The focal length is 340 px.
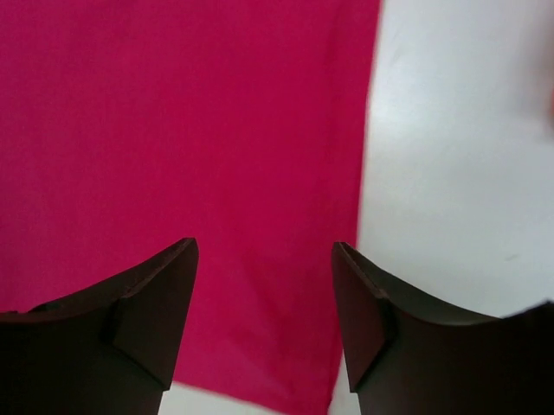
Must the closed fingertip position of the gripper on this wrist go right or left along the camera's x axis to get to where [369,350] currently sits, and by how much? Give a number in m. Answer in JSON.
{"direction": "right", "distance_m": 0.031}

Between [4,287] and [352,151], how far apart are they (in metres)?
0.415

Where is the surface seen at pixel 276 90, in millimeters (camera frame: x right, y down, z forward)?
(-1, -105, 290)

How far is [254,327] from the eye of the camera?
12.39 inches

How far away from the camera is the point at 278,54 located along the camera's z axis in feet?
0.942

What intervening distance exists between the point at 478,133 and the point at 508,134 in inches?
0.82

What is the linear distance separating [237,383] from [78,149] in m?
0.284

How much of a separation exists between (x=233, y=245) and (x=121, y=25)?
235 millimetres

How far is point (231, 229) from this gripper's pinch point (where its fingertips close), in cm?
16.6

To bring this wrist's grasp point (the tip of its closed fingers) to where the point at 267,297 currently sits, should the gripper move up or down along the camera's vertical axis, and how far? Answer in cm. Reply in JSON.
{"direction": "down", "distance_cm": 6.1}

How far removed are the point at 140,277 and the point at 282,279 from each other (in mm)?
215

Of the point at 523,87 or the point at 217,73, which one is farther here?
the point at 217,73

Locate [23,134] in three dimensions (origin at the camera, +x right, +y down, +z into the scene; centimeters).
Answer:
(-27.2, -8.4, 35.9)

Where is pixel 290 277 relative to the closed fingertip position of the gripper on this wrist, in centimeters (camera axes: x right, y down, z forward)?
(1.8, 4.2, 15.3)

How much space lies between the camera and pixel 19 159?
1.193ft

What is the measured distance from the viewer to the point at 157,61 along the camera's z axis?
31.4cm

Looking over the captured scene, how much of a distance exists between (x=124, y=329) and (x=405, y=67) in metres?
0.272

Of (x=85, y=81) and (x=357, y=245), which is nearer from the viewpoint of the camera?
(x=357, y=245)

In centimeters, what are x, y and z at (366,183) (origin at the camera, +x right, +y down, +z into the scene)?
(7.4, -2.4, 28.1)

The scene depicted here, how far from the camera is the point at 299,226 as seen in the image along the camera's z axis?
29.7 cm

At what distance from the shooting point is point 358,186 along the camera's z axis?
0.925ft

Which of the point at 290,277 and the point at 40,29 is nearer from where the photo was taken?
the point at 290,277

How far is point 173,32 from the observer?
1.008 ft

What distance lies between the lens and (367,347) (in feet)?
0.307

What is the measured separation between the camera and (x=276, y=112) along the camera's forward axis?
0.958 feet

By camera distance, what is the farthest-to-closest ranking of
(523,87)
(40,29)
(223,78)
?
(40,29) → (223,78) → (523,87)

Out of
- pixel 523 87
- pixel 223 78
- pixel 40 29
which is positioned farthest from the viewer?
pixel 40 29
